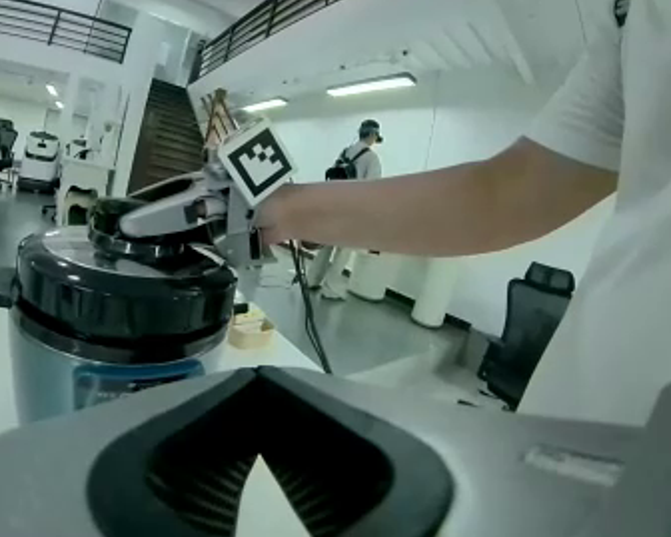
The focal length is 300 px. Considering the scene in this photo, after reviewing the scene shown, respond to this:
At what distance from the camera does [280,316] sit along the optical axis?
2215 mm

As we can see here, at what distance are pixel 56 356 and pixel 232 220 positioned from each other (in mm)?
207

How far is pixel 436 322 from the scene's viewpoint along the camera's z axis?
2.83 meters

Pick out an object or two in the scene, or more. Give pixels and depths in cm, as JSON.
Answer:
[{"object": "unbraced pressure cooker", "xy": [122, 328], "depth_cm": 19.9}]

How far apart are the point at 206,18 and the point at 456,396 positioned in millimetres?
7584

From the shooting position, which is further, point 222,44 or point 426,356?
point 222,44

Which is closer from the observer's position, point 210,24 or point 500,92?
point 500,92

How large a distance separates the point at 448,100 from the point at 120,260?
3653 millimetres

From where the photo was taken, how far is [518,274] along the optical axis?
2.67 meters

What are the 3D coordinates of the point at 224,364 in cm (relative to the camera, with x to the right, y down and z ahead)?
(-21.2, 19.8, 57.0)

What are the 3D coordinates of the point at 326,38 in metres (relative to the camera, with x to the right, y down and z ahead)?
(0.037, -2.362, 2.661)

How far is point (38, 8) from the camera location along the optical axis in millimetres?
2439

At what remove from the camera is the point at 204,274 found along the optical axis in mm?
279

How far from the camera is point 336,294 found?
3.10 meters

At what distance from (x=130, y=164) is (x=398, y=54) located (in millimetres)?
2946

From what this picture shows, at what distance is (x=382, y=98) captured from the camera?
3568 mm

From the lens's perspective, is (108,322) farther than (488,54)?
No

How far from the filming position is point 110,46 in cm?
376.1
